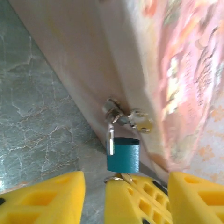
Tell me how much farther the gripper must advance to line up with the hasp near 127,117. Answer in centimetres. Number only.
3.5
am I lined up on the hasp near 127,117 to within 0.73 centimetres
no
